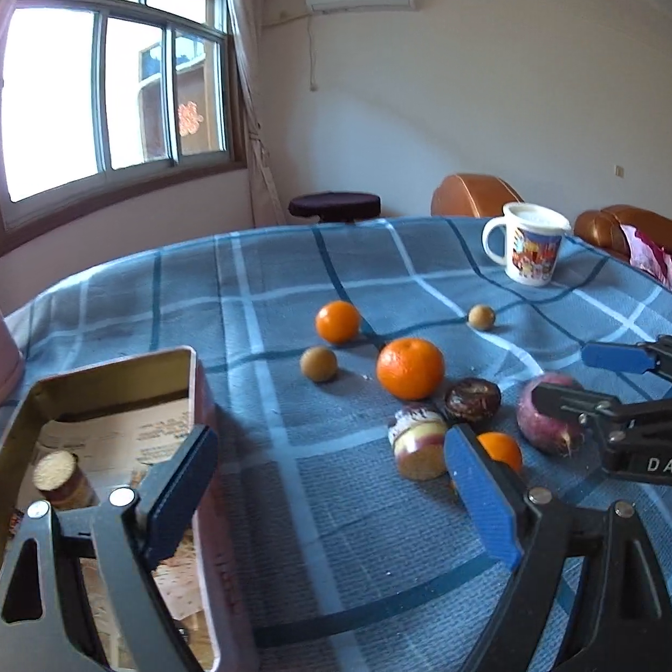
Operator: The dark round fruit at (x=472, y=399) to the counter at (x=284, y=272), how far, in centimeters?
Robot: About 25.8 cm.
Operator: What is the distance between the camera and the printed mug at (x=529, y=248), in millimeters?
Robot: Roughly 361 mm.
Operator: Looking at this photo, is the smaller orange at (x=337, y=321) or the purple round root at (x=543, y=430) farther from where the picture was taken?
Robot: Looks like the smaller orange.
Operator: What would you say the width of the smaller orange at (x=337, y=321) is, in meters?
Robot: Roughly 0.041 m.
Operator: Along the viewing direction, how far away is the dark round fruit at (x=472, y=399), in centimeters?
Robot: Somewhere near 19.0 cm.
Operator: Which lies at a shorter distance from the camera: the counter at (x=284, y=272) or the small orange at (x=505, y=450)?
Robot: the small orange
